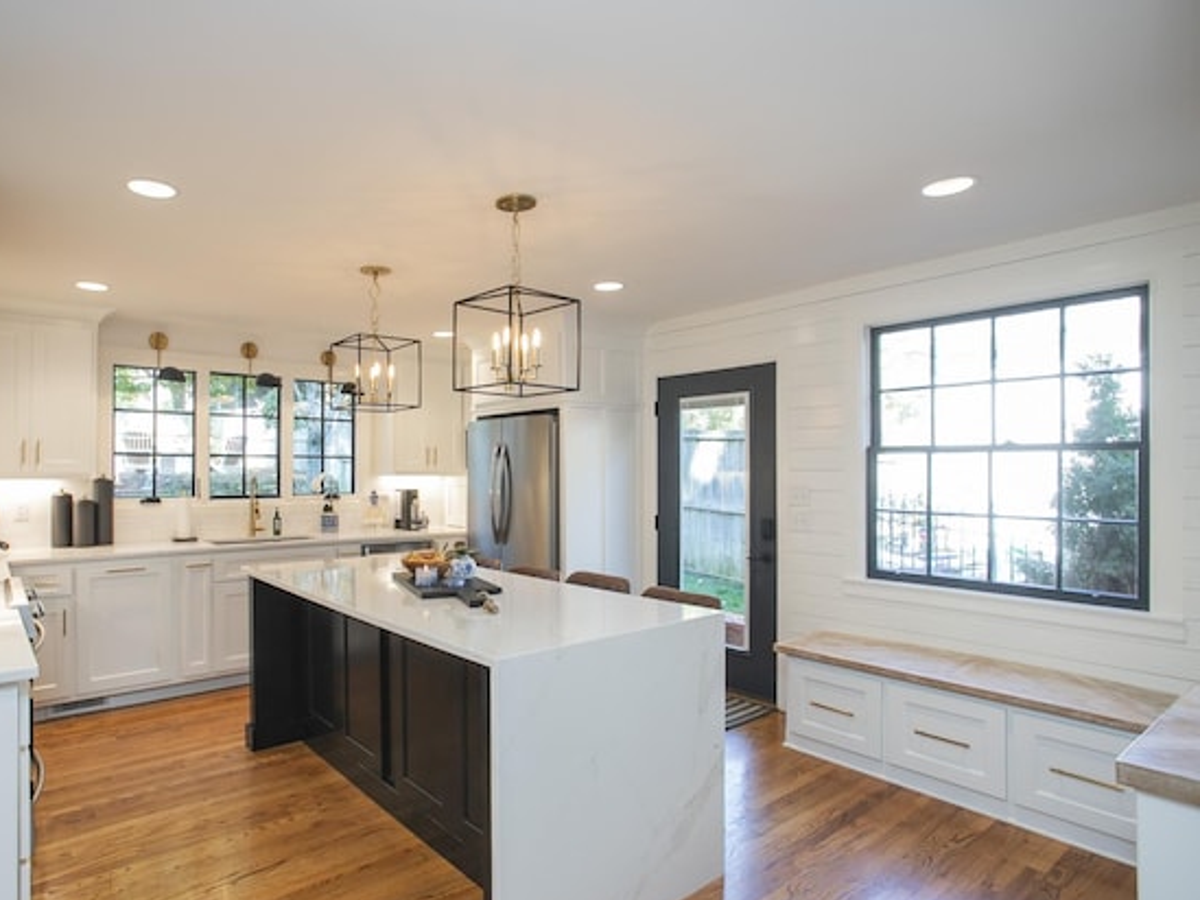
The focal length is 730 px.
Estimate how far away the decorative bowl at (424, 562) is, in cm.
309.0
